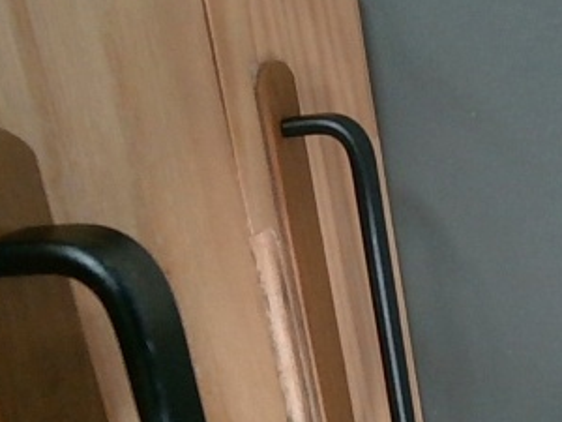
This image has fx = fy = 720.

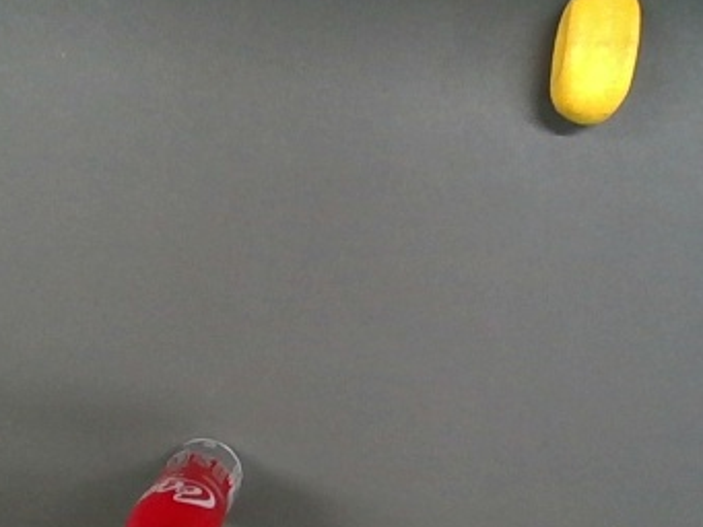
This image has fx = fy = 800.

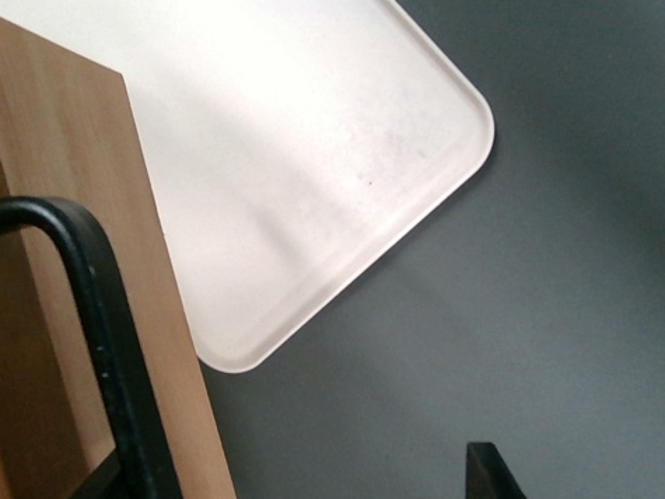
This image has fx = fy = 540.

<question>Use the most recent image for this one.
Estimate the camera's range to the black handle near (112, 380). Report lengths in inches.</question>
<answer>Depth: 4.8 inches.</answer>
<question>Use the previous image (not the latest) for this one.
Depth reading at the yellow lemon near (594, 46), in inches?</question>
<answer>Estimated at 19.4 inches.</answer>
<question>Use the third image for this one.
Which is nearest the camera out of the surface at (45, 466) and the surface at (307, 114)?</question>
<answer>The surface at (45, 466) is nearer the lens.</answer>
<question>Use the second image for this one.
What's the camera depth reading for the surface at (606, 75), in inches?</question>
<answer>Roughly 19.4 inches.</answer>
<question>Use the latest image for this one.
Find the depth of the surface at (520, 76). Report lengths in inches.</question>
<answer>The depth is 13.7 inches.</answer>
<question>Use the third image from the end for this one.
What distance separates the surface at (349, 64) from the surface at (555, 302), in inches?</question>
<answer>About 6.8 inches.</answer>
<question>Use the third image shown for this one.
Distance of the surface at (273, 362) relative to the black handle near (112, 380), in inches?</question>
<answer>~11.2 inches</answer>
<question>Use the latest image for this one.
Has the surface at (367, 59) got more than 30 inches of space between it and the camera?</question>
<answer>no</answer>
